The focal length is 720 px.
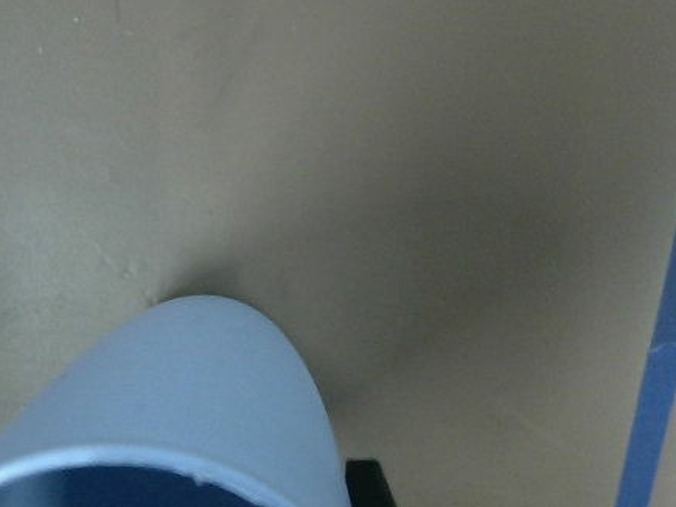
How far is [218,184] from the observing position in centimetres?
19.0

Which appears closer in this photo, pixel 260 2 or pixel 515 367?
pixel 260 2

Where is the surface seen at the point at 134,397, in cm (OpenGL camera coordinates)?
(-3.8, -2.7, -13.2)

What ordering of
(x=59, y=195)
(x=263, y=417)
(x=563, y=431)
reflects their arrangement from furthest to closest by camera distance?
(x=563, y=431), (x=59, y=195), (x=263, y=417)

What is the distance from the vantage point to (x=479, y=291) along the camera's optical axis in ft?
0.660

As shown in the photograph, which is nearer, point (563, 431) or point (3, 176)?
point (3, 176)

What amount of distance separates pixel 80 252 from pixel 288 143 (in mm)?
65

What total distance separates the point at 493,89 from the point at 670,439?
114 mm

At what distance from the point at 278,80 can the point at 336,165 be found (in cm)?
2.7

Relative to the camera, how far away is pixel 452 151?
19.0 centimetres

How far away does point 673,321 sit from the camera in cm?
20.5

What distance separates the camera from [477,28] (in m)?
0.182

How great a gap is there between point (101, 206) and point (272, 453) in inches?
3.79

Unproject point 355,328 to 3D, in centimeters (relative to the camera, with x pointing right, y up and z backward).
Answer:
(0.5, -2.1, -20.3)

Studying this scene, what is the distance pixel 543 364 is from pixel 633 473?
0.148 feet

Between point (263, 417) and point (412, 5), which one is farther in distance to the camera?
point (412, 5)

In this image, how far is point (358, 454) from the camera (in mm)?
214

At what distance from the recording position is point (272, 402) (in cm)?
14.9

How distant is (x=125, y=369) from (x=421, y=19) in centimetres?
11.0

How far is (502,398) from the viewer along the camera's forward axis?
0.210 meters

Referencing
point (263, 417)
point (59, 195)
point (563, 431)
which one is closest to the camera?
point (263, 417)

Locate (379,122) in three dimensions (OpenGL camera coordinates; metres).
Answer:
(0.011, 0.034, -0.187)

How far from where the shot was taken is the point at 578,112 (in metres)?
0.188
